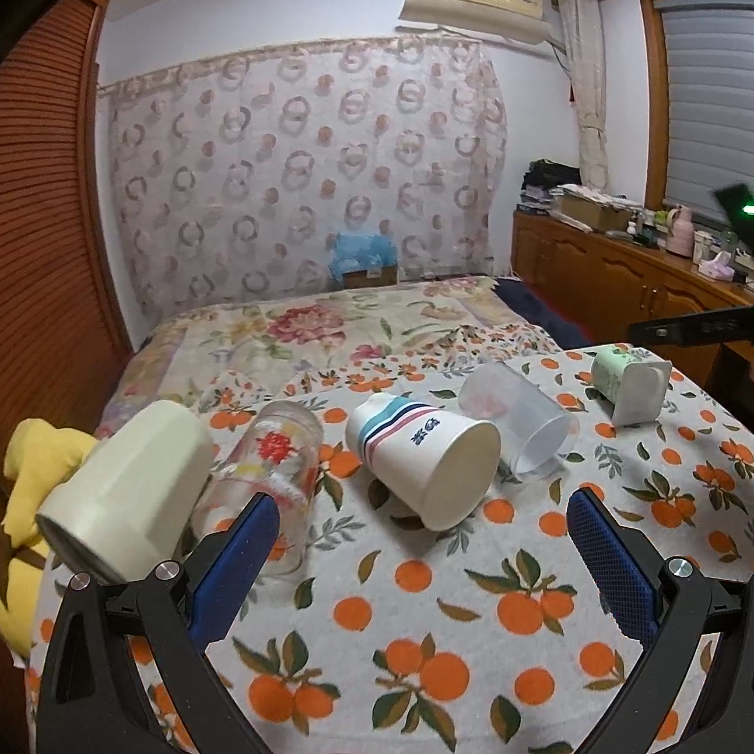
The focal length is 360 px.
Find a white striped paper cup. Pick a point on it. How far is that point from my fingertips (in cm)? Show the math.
Where the fingertips would meet: pixel (423, 486), depth: about 13.1 cm
White striped paper cup: pixel (425, 457), depth: about 18.7 cm
Ahead = object depth - fingertip depth = 18.7 - 13.1 = 5.6 cm
Right of the fingertips: about 0.1 cm
Down from the fingertips: about -0.1 cm
Straight-line distance = sqrt(ahead^2 + right^2 + down^2) = sqrt(5.6^2 + 0.1^2 + (-0.1)^2) = 5.6 cm
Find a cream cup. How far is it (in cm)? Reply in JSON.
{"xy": [133, 480], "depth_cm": 14.8}
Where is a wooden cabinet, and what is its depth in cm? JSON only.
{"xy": [629, 282], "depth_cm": 135.6}
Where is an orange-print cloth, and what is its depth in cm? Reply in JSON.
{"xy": [425, 626], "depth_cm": 16.2}
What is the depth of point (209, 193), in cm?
146.8
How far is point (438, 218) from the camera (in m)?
1.959
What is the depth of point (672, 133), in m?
1.190
